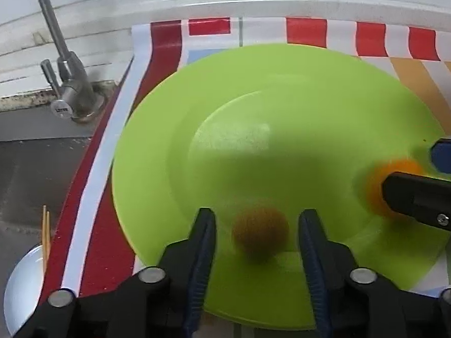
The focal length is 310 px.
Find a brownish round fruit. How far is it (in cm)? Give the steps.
Position in the image: (259, 228)
Edges: (234, 240), (288, 226)
Span in pixels = sqrt((288 - 234)**2 + (240 - 226)**2) = 56 px
True span ~ 2.9 cm
Depth = focal length * true span / span in pixels = 310 * 2.9 / 56 = 16.1 cm
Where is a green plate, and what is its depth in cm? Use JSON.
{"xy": [290, 127], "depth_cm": 21.7}
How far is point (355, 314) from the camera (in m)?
0.066
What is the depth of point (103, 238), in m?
0.164
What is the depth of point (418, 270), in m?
0.130
